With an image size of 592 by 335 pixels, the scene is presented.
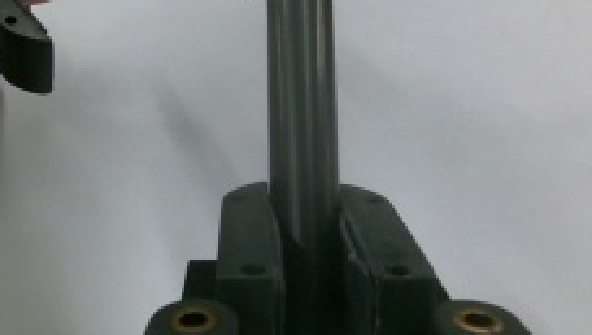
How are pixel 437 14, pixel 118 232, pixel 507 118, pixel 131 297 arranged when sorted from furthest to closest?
pixel 437 14 > pixel 507 118 > pixel 118 232 > pixel 131 297

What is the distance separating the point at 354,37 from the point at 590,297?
214 millimetres

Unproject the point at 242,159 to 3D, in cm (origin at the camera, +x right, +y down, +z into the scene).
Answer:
(-2.7, -0.4, 28.2)

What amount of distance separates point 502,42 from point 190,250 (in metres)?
0.220

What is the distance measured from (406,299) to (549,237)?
0.582 feet

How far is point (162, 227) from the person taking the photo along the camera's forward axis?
25.1cm

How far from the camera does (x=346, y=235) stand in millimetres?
87

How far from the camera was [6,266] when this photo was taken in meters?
0.241

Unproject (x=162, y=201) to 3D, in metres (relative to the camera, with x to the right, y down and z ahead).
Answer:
(-0.064, 0.016, 0.265)

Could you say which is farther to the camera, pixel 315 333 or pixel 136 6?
pixel 136 6

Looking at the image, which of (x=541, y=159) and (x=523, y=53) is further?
(x=523, y=53)

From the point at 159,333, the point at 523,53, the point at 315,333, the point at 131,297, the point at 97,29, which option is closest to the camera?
the point at 159,333

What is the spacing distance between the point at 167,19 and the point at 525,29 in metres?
0.240

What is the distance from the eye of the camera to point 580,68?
312 millimetres

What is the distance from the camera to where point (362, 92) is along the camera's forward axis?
1.037ft

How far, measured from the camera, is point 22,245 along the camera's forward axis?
25.0 centimetres

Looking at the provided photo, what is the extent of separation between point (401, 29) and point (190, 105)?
141mm

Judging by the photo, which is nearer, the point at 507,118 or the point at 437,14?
the point at 507,118

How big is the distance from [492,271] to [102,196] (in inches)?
7.05

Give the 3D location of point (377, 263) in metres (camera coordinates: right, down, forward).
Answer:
(0.011, 0.013, 0.075)

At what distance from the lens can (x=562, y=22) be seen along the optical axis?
35.0 cm

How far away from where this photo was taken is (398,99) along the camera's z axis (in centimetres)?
30.7

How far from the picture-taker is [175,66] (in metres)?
0.360
